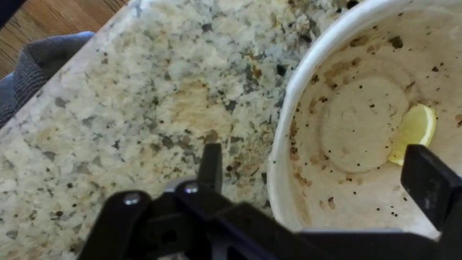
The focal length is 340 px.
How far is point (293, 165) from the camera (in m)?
0.25
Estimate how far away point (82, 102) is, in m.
0.21
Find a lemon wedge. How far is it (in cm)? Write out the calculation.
Pixel: (414, 130)
Edges: (399, 129), (429, 143)
Span in pixels = √((429 - 399)² + (143 - 129)²) = 33 px
Actual span ≈ 2.6 cm
Distance = focal length · actual span / span in pixels = 340 · 2.6 / 33 = 26.8 cm
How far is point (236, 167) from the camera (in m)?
0.26
